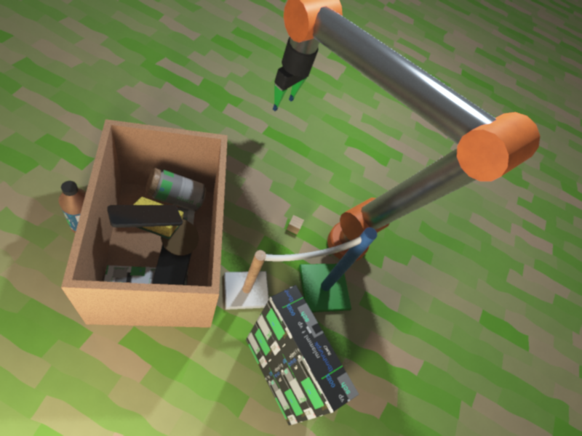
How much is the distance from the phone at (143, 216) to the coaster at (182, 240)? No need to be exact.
Approx. 4 inches
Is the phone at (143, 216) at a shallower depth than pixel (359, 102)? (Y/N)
Y
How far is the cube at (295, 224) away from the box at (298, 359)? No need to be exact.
Approx. 18 inches
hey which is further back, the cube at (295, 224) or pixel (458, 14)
Pixel (458, 14)
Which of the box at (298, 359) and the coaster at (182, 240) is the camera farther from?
The coaster
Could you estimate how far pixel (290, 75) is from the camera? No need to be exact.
Approx. 37 inches
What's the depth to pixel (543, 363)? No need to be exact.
Approx. 42 inches
